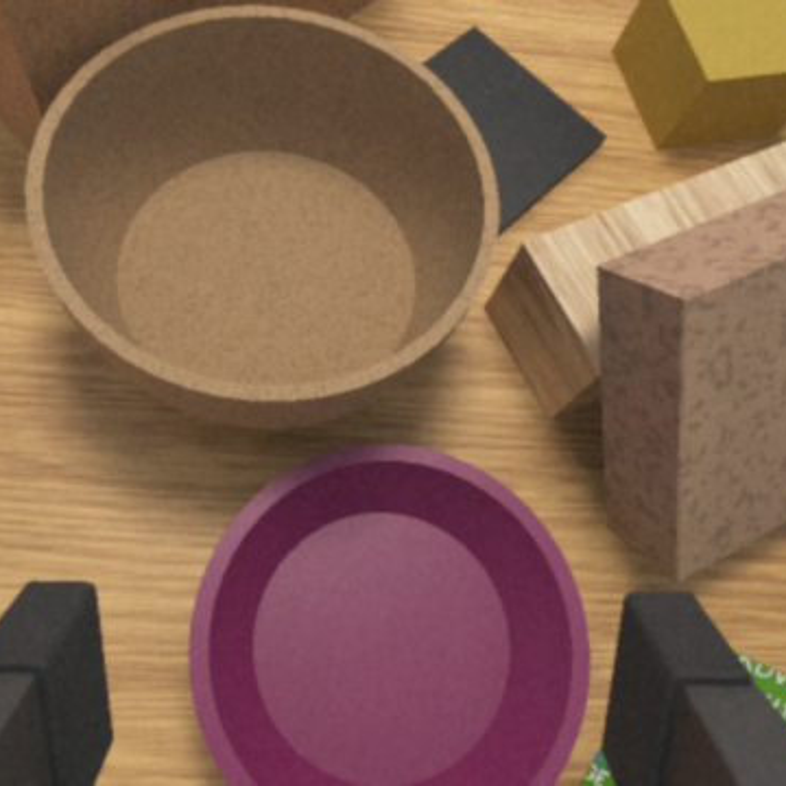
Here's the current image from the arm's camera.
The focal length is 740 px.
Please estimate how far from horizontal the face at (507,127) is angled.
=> Approx. 0 degrees.
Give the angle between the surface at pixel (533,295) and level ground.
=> Approx. 90 degrees.
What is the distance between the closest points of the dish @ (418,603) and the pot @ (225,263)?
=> Approx. 7 mm.
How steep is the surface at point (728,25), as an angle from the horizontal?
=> Approx. 0 degrees.
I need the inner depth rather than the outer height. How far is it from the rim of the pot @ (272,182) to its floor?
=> Approx. 40 mm.
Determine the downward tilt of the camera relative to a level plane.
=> Approx. 67 degrees.
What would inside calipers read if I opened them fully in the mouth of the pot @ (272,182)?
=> Approx. 98 mm.
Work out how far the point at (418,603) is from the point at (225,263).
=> Approx. 103 mm.
